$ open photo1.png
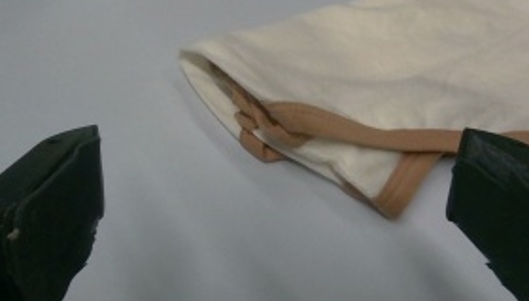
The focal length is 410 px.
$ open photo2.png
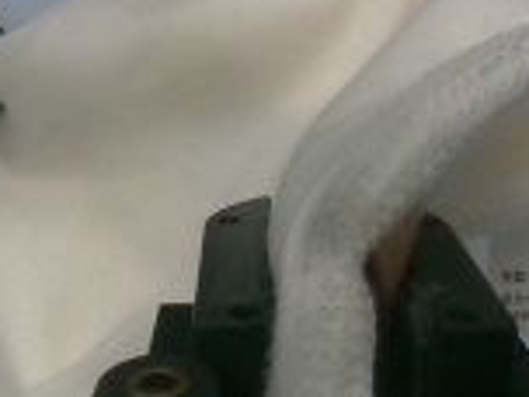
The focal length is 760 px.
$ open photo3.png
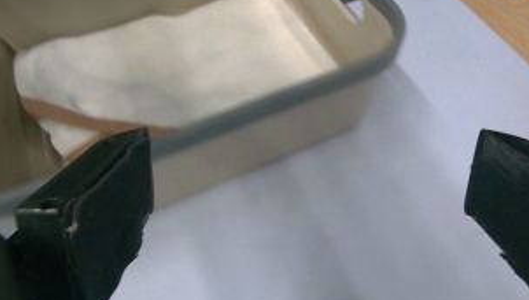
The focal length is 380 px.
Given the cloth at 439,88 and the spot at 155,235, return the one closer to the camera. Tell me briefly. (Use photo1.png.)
Closer: the spot at 155,235

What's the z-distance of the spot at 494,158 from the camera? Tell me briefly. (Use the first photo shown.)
Maybe 8.4 cm.

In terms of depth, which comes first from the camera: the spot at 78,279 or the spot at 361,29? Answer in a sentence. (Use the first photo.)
It looks like the spot at 78,279 is nearer.

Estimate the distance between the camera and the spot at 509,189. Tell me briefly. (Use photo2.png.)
Looks like 9.4 cm.

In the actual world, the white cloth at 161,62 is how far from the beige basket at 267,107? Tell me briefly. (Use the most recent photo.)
~14.7 cm

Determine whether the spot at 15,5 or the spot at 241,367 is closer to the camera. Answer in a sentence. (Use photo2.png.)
The closer one is the spot at 241,367.

